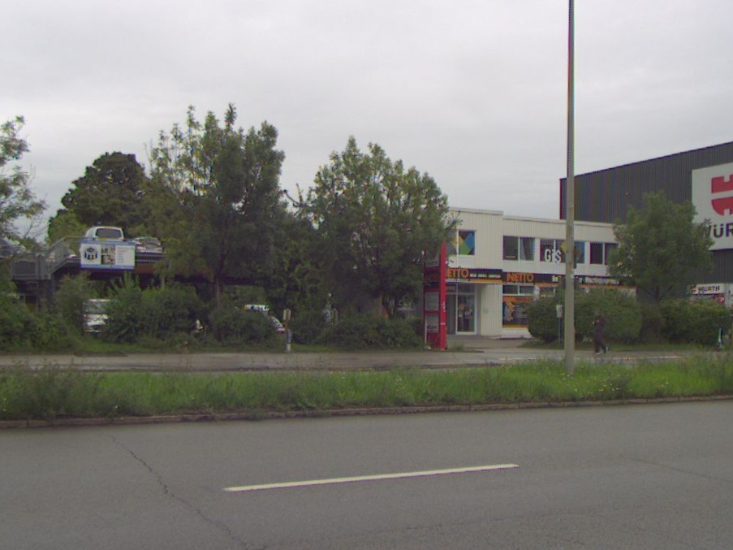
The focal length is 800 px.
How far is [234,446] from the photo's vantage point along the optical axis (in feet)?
27.8

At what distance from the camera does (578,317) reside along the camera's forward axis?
1565 inches

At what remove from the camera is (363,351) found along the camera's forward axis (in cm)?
3089

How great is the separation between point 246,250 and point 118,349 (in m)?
5.54

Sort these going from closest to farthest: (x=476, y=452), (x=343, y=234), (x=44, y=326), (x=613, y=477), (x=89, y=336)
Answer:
(x=613, y=477) → (x=476, y=452) → (x=44, y=326) → (x=89, y=336) → (x=343, y=234)

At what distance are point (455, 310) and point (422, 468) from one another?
4598 cm

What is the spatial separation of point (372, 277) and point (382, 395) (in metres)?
22.1

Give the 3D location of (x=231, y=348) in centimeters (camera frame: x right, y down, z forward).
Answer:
(-490, 256, 2856)

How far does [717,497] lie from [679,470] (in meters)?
1.10

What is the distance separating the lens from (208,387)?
10.4 m

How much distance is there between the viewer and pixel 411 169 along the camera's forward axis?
33.9 meters

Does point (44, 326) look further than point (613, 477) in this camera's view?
Yes

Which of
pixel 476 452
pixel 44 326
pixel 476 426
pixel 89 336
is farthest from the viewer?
pixel 89 336

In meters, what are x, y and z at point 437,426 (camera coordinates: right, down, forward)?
(0.88, 1.86, 10.24)

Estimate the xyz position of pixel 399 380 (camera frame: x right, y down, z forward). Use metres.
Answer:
(0.48, 1.55, 12.21)

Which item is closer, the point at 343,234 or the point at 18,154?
the point at 18,154

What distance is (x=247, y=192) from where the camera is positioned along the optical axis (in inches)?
1178

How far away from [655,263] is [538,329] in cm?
638

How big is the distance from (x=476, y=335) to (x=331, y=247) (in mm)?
23331

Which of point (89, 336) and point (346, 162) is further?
point (346, 162)

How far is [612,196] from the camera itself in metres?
62.3

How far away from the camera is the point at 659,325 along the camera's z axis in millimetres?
42211

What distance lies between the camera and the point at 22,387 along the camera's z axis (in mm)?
8950
